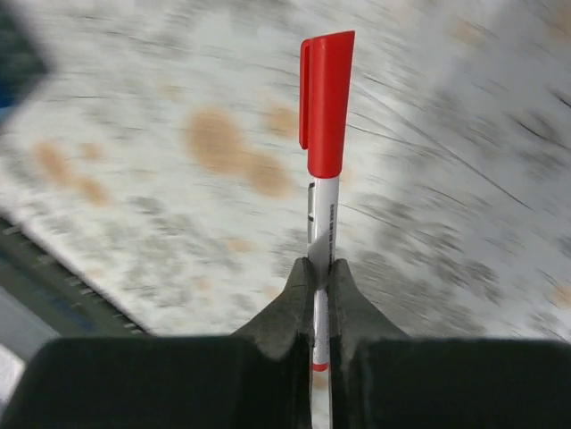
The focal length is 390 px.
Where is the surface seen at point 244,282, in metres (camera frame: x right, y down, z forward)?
(-0.031, 0.054, 0.310)

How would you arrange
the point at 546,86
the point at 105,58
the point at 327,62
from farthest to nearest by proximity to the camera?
1. the point at 105,58
2. the point at 546,86
3. the point at 327,62

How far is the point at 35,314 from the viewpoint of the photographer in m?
0.492

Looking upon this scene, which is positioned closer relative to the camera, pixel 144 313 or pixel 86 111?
pixel 86 111

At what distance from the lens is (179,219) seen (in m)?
0.309

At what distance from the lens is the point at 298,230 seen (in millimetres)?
263

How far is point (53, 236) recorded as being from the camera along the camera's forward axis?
1.307 feet

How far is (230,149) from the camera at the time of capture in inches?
10.13

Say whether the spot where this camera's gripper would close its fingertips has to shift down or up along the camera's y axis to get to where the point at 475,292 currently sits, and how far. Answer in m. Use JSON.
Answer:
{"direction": "down", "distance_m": 0.028}

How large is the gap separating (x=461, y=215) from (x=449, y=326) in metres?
0.082

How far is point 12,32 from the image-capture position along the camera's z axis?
0.284 meters

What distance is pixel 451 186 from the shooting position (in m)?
0.203

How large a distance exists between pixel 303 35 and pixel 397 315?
0.608 feet

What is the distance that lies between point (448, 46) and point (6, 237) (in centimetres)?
46.4

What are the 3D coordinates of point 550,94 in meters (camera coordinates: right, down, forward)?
(0.120, -0.055, 0.164)

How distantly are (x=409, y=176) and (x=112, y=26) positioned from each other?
207 millimetres

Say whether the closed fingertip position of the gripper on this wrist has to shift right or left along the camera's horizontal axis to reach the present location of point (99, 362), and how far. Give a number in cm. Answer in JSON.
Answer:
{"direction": "left", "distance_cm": 3.0}

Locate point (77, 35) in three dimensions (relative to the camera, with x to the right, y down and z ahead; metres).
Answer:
(-0.137, -0.119, 0.271)

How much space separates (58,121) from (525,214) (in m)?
0.335

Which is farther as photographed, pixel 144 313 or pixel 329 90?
pixel 144 313

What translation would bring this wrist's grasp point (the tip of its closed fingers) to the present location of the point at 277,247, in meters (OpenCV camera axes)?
(-0.019, 0.003, 0.130)

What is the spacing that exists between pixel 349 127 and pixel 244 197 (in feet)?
0.302

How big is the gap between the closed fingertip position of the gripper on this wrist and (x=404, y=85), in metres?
0.106

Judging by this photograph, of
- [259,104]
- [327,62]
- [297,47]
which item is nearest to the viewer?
[327,62]

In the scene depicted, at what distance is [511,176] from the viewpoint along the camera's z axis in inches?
7.34

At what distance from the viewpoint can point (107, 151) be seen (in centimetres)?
30.9
